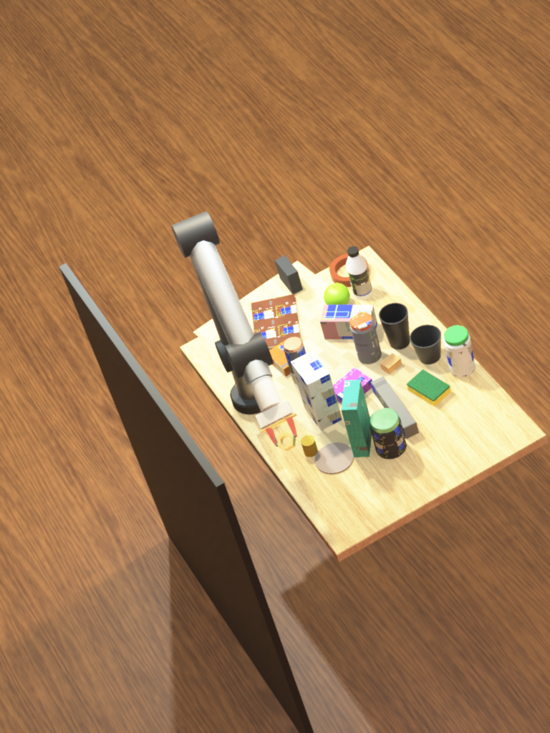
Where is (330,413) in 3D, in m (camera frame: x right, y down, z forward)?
(0.139, 0.118, 4.648)

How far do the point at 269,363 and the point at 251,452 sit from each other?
46.51 inches

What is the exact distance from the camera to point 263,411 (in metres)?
4.401

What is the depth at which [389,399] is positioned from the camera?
4.642m

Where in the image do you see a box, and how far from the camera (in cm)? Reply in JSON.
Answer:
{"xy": [316, 390], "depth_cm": 457.5}

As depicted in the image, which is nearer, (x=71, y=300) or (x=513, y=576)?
(x=513, y=576)

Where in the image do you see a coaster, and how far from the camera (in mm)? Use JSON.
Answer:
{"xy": [334, 458], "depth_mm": 4597}

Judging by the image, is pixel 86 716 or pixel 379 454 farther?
pixel 86 716

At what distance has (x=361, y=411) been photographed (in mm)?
4506

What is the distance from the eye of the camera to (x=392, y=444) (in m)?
4.518

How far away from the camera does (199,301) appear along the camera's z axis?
6.084 m

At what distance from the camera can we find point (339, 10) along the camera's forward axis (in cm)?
700.6

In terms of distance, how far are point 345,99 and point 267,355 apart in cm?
242.1

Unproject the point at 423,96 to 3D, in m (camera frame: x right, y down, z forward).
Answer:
(0.526, -0.954, 6.556)

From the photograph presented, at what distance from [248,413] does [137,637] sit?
0.848 meters

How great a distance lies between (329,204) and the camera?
6273mm

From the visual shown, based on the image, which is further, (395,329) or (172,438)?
(395,329)

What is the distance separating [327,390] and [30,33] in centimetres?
325.1

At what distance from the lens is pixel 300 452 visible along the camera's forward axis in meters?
4.640
